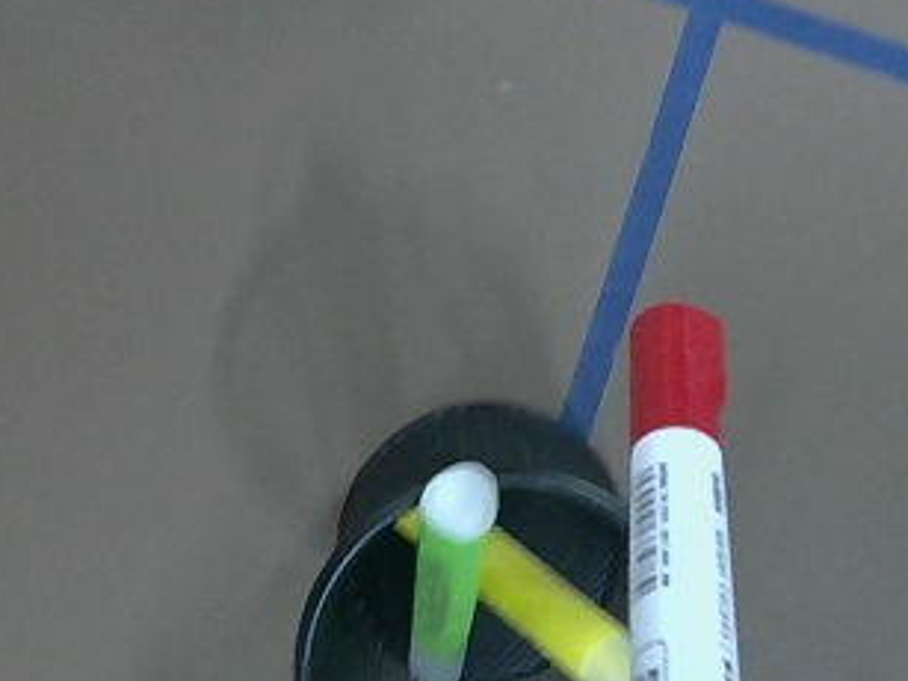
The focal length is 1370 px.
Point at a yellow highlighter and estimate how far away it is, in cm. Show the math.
Position in the image: (581, 641)
Opposite edges: (538, 652), (586, 595)
Span in pixels = √((586 − 538)² + (652 − 595)²) = 75 px
Real span ≈ 1.7 cm
Distance = focal length × real span ÷ span in pixels = 1370 × 1.7 ÷ 75 = 31.1 cm
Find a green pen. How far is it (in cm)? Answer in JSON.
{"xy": [462, 495], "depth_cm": 28.5}
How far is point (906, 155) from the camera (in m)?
0.401
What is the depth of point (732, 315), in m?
0.399
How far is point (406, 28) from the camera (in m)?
0.380
